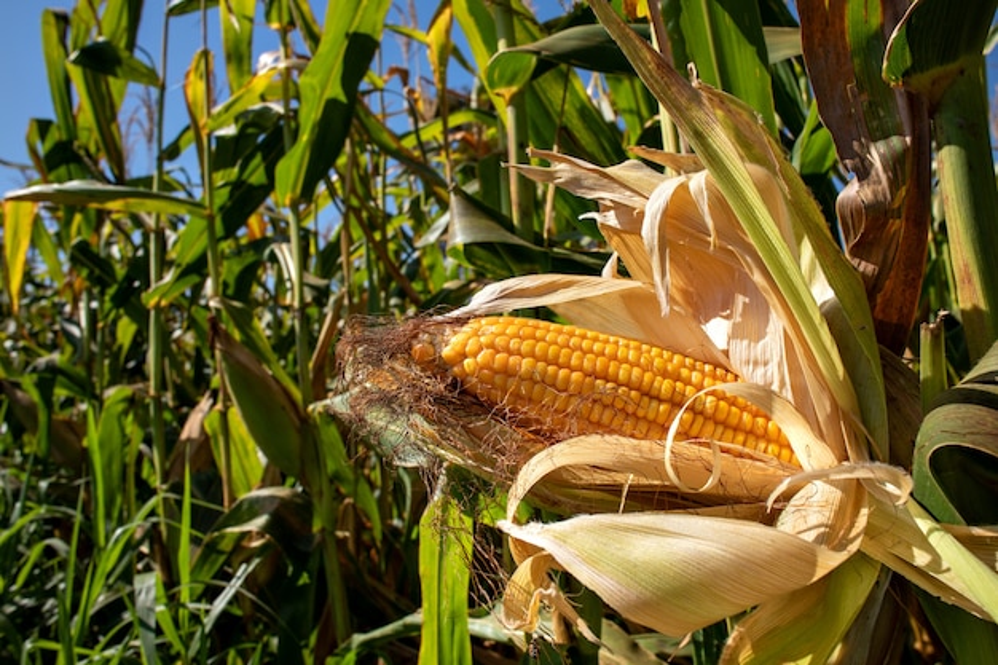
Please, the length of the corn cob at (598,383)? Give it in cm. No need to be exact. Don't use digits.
Eighteen centimetres.
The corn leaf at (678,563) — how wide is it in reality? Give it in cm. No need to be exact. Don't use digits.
Five centimetres.
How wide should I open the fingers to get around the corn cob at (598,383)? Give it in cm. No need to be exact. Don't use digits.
Five centimetres.
